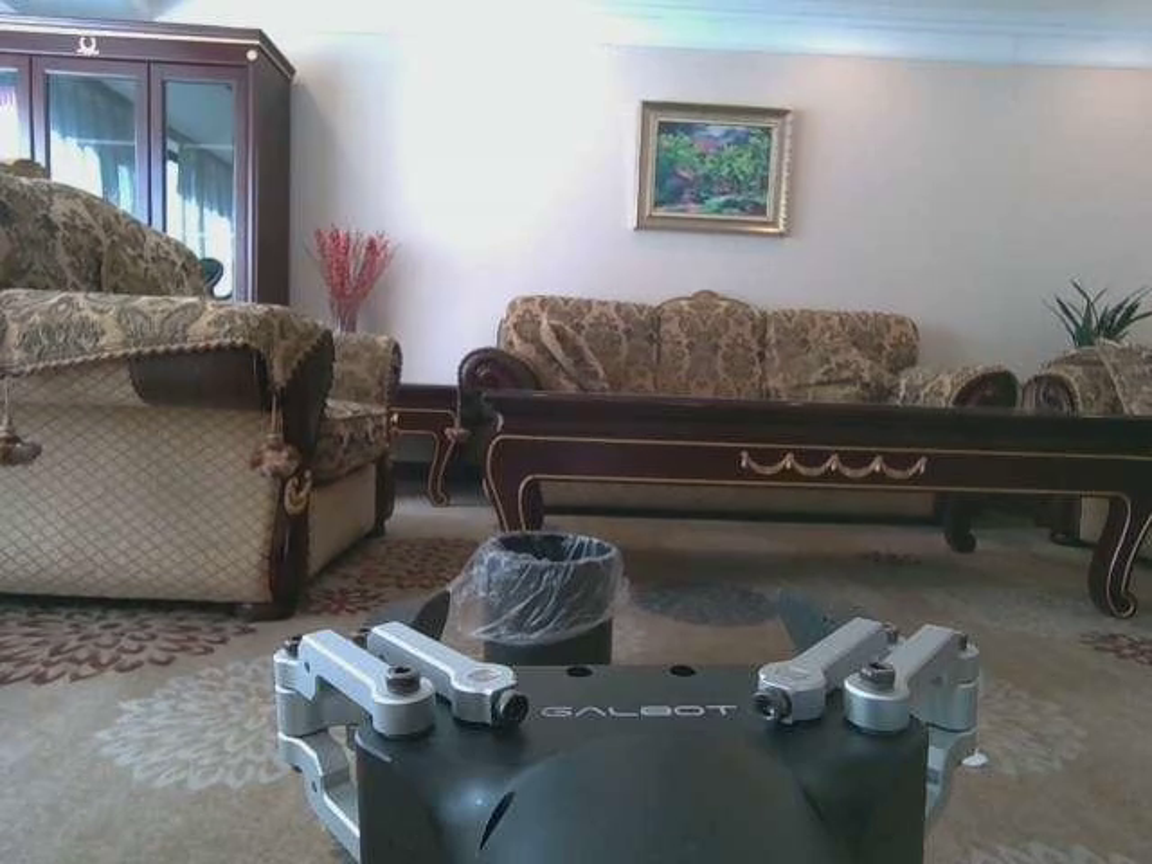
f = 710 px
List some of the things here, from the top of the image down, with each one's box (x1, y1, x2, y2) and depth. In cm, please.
1. wooden glass cabinet: [0, 16, 293, 304], 325.8 cm
2. framed painting: [635, 101, 792, 236], 369.5 cm
3. floral sofa: [0, 171, 401, 617], 143.1 cm
4. red decorative plant: [313, 225, 396, 331], 357.8 cm
5. green potted plant: [1046, 279, 1152, 347], 357.2 cm
6. floral sofa: [459, 292, 1019, 517], 346.3 cm
7. floral sofa: [1022, 344, 1152, 544], 255.7 cm
8. wooden side table: [391, 383, 470, 506], 293.9 cm
9. dark wooden coffee table: [484, 391, 1152, 617], 168.9 cm
10. black trash can: [452, 531, 625, 666], 109.0 cm

